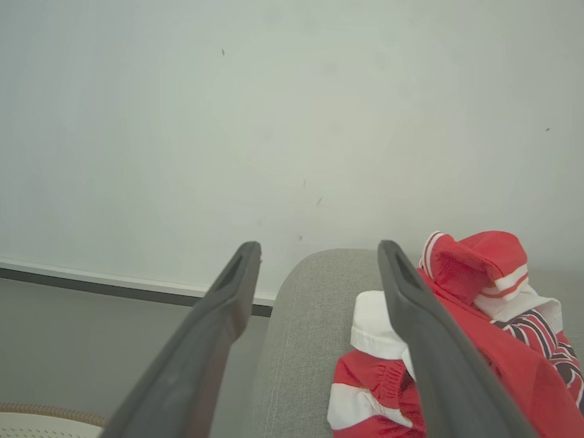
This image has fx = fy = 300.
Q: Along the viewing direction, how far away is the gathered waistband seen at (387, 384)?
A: 20.4 cm
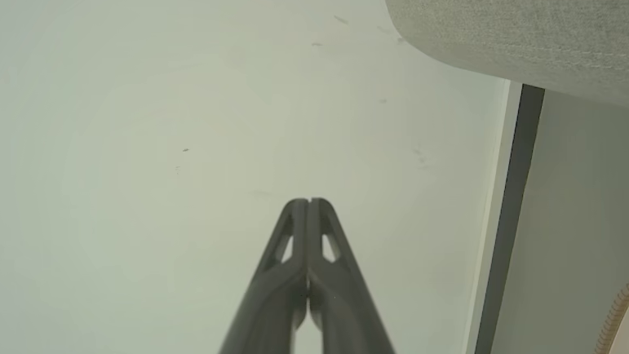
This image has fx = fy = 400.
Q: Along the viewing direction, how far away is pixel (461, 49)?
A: 31.5 cm
